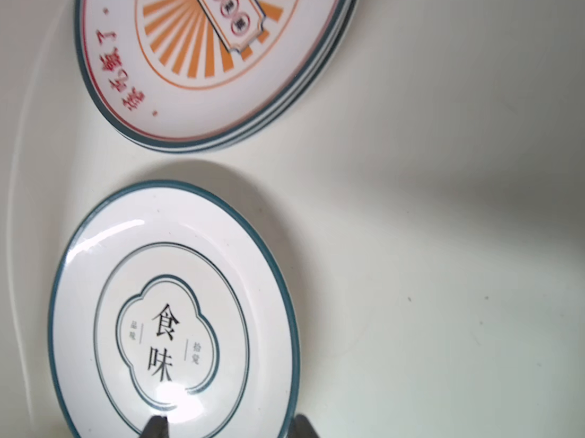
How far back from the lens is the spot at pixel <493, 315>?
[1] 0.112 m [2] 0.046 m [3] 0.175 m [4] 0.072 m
[3]
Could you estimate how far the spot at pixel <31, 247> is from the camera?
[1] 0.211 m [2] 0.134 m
[1]
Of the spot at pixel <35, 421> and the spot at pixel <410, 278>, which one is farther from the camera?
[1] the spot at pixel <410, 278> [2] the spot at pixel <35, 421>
[2]
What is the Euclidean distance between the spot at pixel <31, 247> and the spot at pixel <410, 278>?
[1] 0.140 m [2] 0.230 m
[2]
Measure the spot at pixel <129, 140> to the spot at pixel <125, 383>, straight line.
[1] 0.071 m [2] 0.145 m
[2]
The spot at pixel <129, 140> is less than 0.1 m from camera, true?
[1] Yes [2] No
[2]
